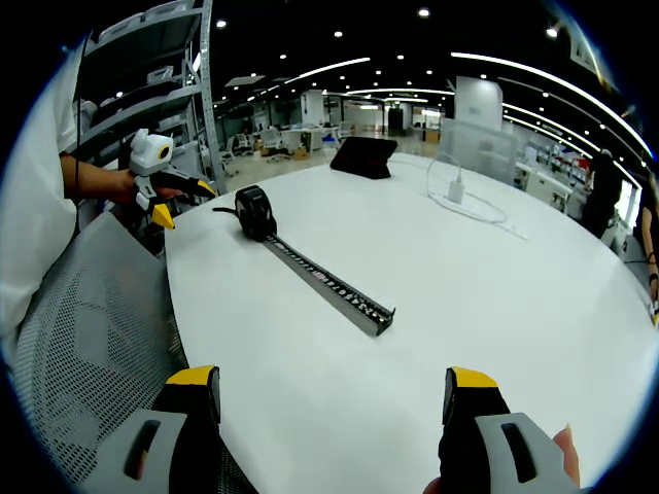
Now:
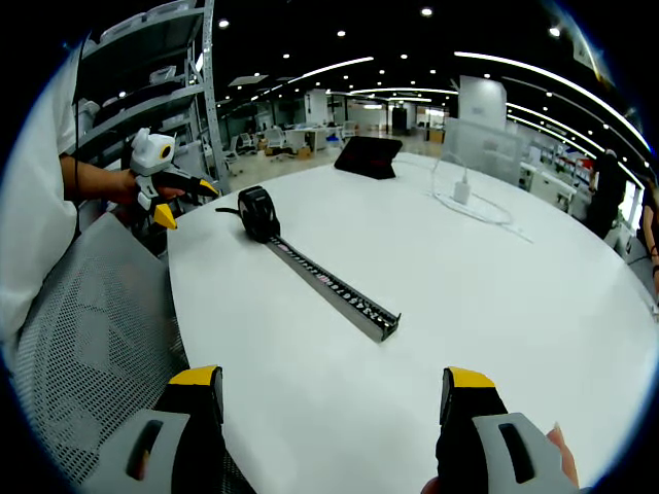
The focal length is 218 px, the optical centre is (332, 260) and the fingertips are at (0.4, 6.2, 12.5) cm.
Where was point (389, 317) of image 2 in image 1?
[384, 312]
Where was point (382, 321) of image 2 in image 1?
[377, 316]
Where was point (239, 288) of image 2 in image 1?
[234, 284]
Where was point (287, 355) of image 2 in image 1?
[283, 351]
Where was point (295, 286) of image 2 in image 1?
[292, 284]
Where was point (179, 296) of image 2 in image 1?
[177, 295]
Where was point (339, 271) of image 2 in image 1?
[335, 268]
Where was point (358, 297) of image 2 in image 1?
[354, 293]
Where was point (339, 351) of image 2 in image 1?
[336, 349]
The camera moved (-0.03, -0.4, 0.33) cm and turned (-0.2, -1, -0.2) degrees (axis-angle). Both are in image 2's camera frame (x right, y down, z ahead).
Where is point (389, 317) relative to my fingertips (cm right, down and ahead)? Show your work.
Match in image 1: (384, 312)
Lens distortion: small
Without the rotation = (384, 312) rotated by (0.2, 1, 0.2) degrees = (388, 312)
Shift in y = 312 − 317 = -5 px, too small to triangulate
Estimated depth ≈ 20.5 cm
Right of the camera ≈ 5.6 cm
Down from the camera ≈ 5.6 cm
From the fingertips = (right, down, depth) − fingertips = (5.6, 5.6, 20.5) − (0.4, 6.2, 12.5) = (5.2, -0.6, 8.0) cm
Between the fingers? no
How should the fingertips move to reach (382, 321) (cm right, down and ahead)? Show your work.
Match in image 1: (377, 316)
Lens distortion: small
Without the rotation = (377, 316) rotated by (0.2, 1, 0.2) degrees = (381, 316)
Shift in y = 316 − 321 = -5 px, too small to triangulate
Estimated depth ≈ 20.3 cm
Right of the camera ≈ 4.8 cm
Down from the camera ≈ 5.9 cm
From the fingertips = (right, down, depth) − fingertips = (4.8, 5.9, 20.3) − (0.4, 6.2, 12.5) = (4.4, -0.3, 7.8) cm
Between the fingers? no
